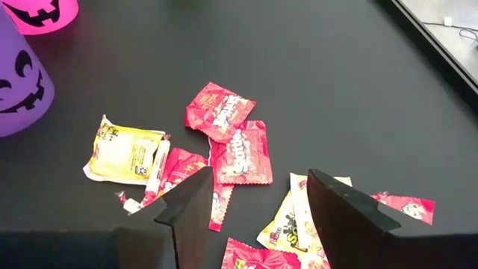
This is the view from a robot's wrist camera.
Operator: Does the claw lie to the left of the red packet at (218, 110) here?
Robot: No.
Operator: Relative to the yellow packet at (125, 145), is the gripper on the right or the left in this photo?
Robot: Right.
